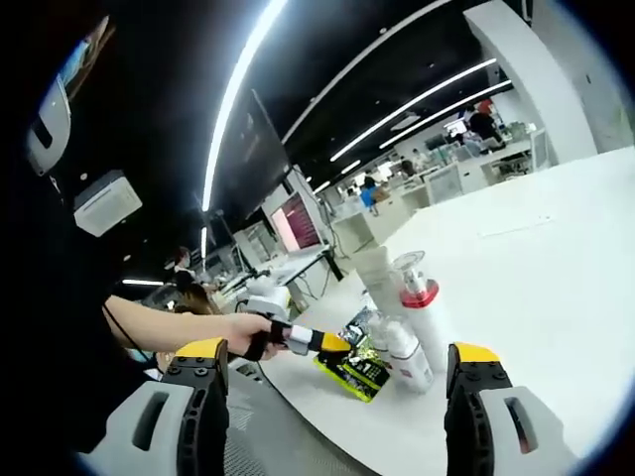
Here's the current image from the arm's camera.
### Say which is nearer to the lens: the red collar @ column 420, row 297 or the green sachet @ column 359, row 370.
red collar

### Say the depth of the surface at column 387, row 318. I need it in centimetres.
21.0

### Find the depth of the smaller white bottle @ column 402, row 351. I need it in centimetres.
18.6

